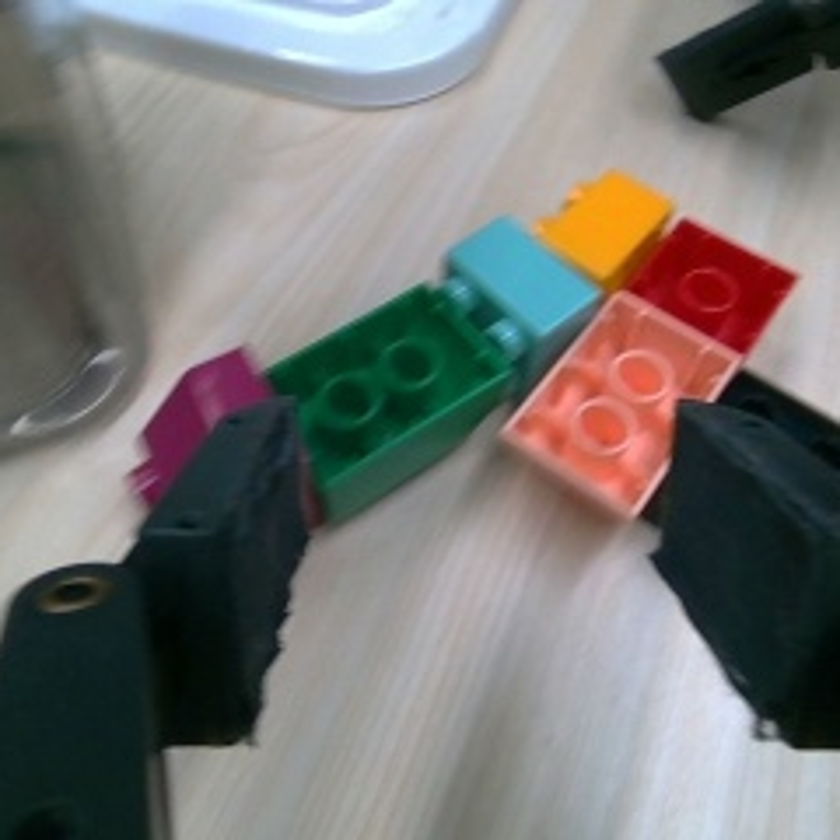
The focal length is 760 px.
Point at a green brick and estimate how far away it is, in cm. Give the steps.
Position in the image: (390, 386)
Edges: (352, 322), (432, 465)
Size in pixels = sqrt((432 - 352)^2 + (465 - 322)^2) = 164 px
True size ≈ 3.7 cm
Distance = focal length * true size / size in pixels = 760 * 3.7 / 164 = 17.1 cm
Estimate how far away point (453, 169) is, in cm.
23.2
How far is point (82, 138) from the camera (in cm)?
23.8
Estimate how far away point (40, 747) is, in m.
0.053
